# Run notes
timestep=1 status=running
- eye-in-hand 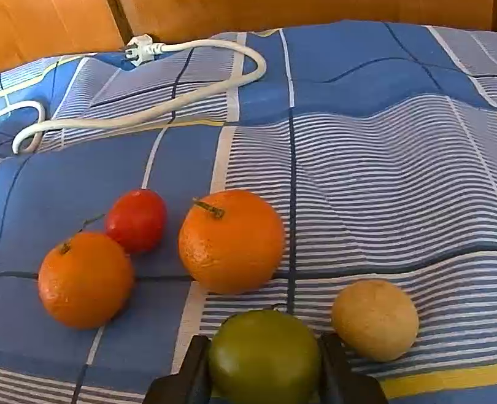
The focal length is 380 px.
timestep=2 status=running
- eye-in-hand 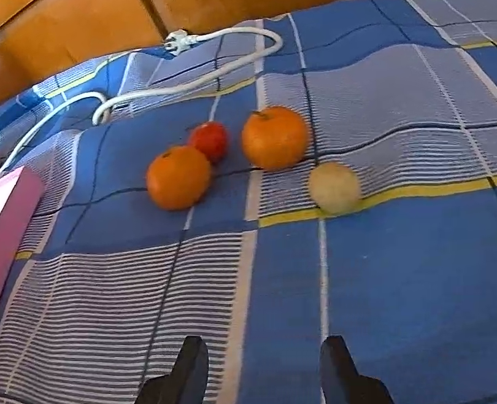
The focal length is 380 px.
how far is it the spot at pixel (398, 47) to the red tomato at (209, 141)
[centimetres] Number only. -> 16.9
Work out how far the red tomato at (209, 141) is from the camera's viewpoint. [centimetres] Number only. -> 24.2
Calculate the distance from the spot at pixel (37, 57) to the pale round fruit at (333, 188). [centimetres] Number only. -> 49.9
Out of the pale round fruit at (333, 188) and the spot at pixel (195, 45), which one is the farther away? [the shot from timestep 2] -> spot at pixel (195, 45)
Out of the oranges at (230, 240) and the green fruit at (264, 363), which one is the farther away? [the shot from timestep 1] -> oranges
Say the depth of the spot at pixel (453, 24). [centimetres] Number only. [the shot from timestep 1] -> 31.5
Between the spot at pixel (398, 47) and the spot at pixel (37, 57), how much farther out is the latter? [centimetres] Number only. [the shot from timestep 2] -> 19.7
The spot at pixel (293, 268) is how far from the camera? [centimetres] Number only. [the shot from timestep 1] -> 14.2
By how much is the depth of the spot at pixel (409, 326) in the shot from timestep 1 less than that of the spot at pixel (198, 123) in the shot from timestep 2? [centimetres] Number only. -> 18.7
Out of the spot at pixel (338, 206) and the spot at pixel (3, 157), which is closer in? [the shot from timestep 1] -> spot at pixel (338, 206)
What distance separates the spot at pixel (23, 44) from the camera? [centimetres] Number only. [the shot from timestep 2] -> 44.6
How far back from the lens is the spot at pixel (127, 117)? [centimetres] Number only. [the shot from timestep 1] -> 22.4
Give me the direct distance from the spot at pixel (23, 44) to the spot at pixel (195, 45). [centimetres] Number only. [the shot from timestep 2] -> 26.3
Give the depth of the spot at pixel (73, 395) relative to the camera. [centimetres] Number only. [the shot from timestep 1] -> 11.8
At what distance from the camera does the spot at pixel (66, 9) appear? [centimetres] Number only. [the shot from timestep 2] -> 41.7
